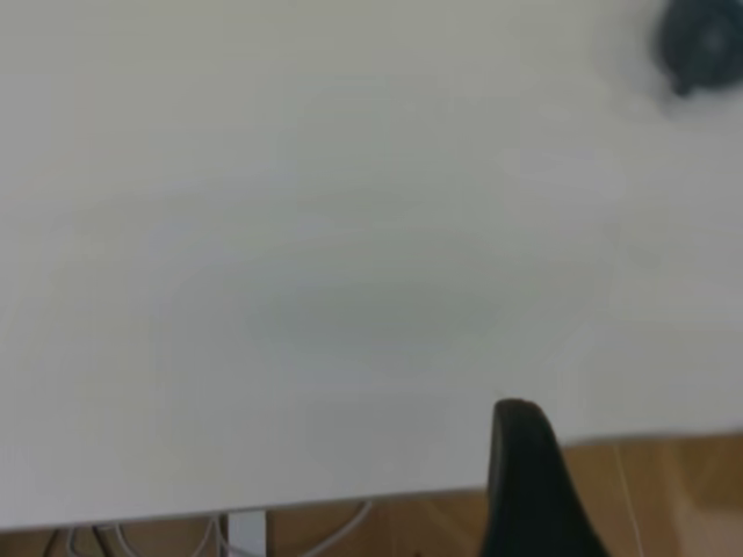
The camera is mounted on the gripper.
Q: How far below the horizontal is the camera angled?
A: 67°
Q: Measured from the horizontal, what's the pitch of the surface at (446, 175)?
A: 0°
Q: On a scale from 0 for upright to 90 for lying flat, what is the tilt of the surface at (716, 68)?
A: 19°
